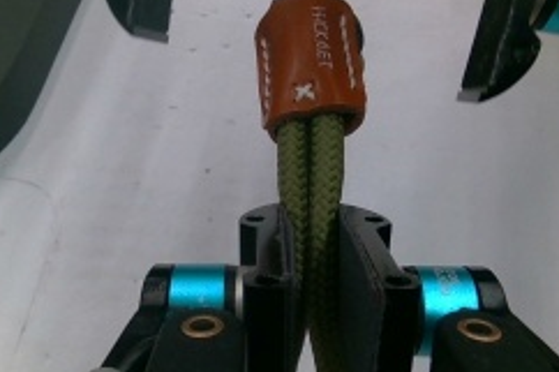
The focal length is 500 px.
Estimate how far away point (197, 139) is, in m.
0.261
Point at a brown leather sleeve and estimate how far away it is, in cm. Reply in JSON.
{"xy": [306, 35], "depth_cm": 9.5}
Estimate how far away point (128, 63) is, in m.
0.283
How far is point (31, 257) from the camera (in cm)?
23.1
